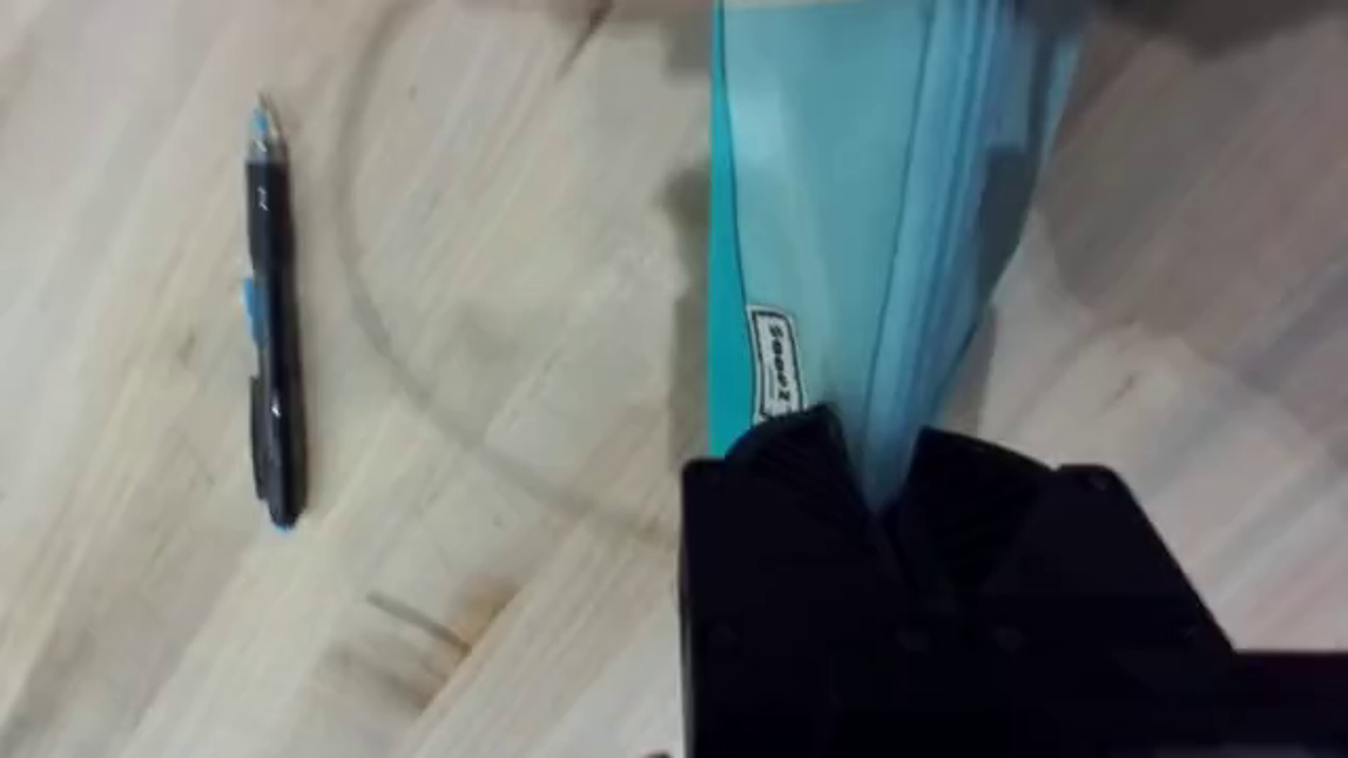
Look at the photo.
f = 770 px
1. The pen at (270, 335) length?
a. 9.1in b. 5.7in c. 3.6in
b
